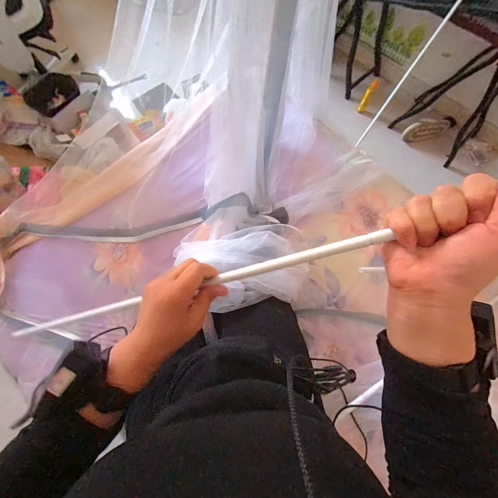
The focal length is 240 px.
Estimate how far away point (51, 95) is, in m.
1.208
